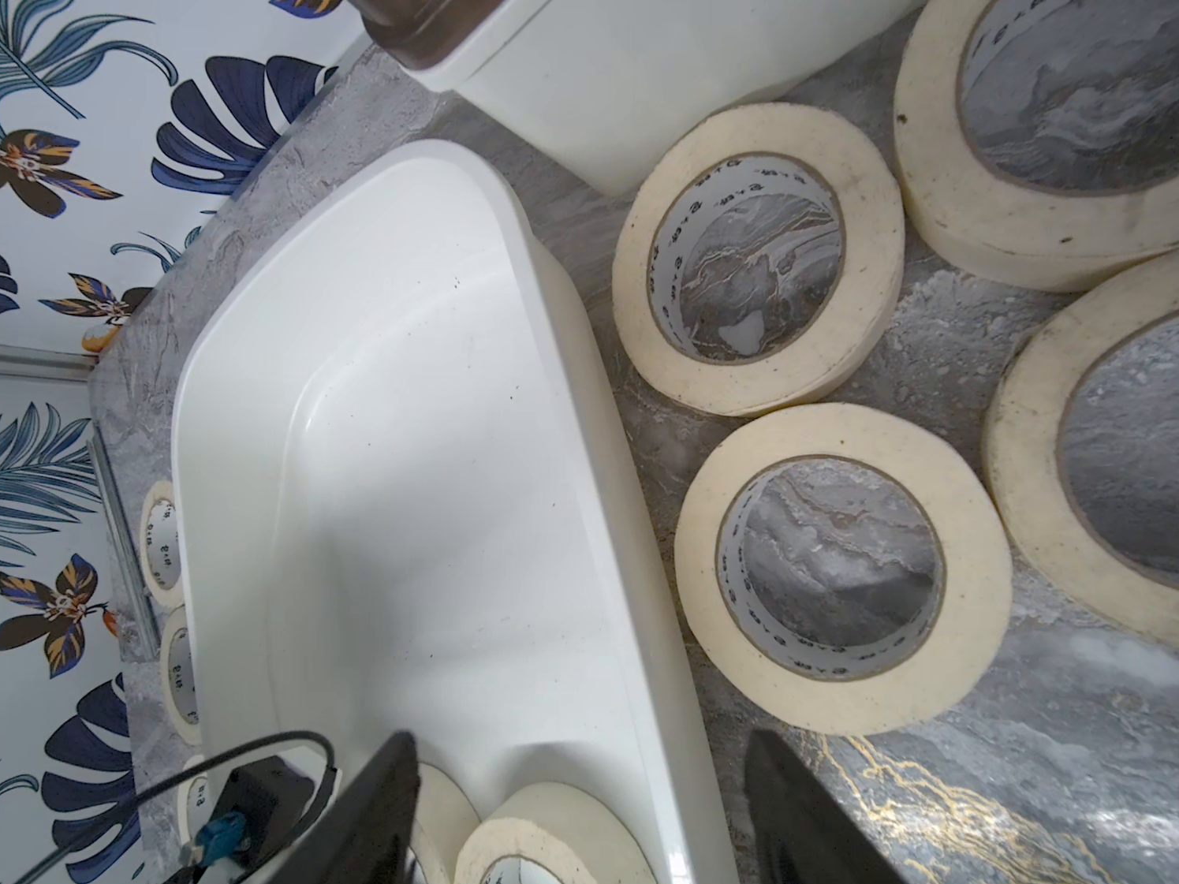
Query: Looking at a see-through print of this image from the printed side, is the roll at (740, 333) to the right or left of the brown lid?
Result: right
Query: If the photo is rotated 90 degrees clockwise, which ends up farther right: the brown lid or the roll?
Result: the brown lid
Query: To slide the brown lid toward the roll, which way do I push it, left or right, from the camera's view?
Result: right
